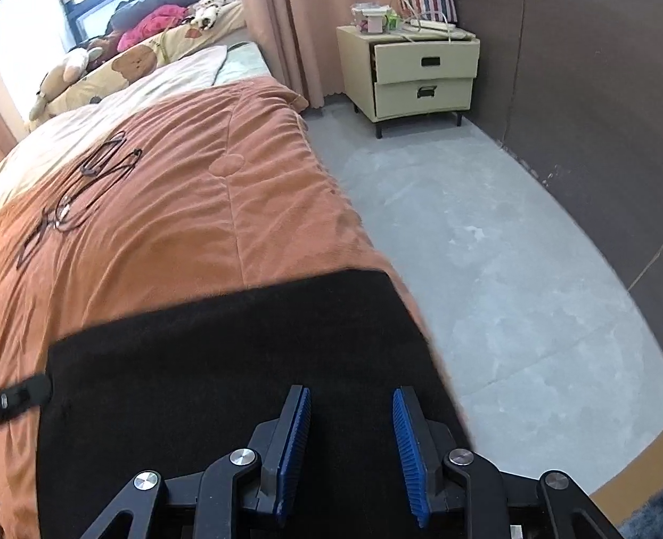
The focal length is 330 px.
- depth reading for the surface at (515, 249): 34.5 inches
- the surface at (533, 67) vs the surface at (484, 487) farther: the surface at (533, 67)
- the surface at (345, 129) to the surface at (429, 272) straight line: 30.4 inches
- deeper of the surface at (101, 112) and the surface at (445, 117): the surface at (445, 117)
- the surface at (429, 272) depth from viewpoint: 33.9 inches
